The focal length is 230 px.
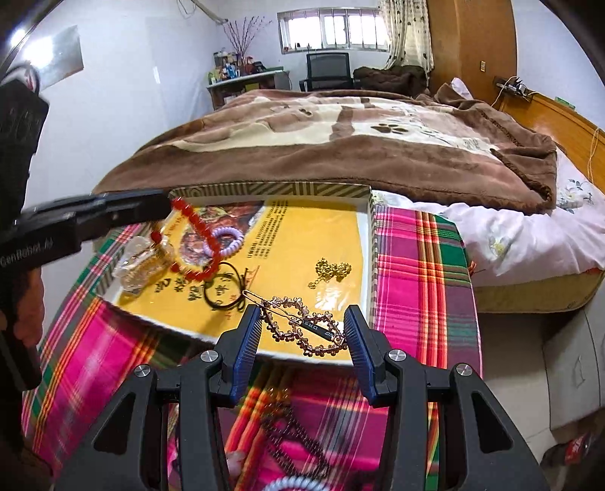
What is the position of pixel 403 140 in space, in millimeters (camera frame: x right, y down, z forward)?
(325, -355, 620)

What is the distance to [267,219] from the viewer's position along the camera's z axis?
31.2 centimetres

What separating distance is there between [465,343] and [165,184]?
66.4cm

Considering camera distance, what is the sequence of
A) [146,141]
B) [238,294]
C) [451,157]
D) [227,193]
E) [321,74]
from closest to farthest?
[238,294] → [227,193] → [451,157] → [146,141] → [321,74]

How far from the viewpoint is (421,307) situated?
20.0cm

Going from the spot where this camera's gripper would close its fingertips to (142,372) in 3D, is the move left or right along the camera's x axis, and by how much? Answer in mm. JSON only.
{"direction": "left", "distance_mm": 57}

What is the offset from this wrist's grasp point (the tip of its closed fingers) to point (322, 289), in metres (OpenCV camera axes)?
(0.021, -0.002, 0.097)

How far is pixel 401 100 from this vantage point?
1.227 m

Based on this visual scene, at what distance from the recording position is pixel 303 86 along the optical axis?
1705 millimetres

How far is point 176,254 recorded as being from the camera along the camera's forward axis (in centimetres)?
28.4

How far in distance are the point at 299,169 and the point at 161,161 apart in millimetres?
460

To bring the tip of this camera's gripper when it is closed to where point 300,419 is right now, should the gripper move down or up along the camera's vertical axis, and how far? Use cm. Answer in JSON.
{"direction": "down", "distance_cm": 9.0}

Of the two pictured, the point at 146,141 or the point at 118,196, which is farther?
the point at 146,141

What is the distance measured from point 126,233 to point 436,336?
500 millimetres

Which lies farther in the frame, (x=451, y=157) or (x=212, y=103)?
(x=212, y=103)

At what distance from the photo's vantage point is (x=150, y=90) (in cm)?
115.6

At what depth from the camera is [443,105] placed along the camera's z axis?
1.043 metres

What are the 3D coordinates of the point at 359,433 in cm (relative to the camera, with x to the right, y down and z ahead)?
(4.4, 13.5, 13.2)

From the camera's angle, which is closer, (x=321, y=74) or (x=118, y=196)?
(x=118, y=196)

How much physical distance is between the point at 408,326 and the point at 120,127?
1.800m

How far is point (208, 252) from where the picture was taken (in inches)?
10.71

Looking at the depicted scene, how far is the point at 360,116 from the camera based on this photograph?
838mm

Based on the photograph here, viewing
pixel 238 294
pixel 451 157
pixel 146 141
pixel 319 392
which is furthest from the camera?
pixel 146 141

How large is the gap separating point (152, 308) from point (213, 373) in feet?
0.696

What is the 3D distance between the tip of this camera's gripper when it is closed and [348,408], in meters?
0.092

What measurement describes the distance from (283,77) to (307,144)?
6.226 feet

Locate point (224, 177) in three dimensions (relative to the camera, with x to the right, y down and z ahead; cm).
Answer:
(-17.7, -17.7, 50.3)
